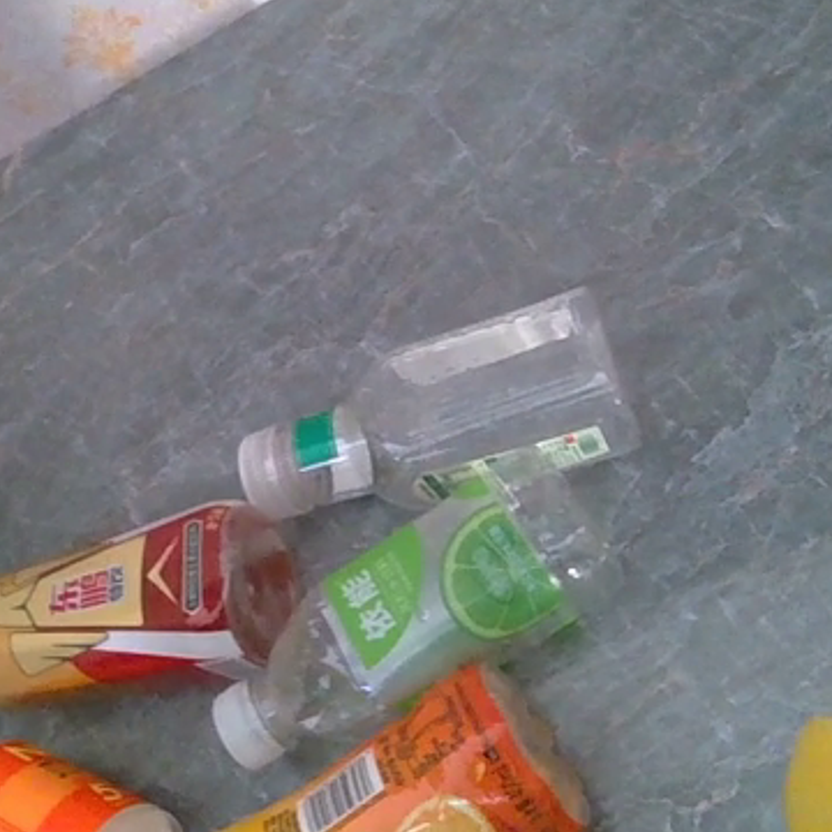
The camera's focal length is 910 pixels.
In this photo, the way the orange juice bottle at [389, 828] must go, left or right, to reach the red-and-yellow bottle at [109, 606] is left.
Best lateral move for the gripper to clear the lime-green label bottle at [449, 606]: left.
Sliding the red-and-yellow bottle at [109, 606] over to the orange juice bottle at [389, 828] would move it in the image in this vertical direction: down.
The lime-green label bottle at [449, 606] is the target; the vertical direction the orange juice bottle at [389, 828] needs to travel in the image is up.
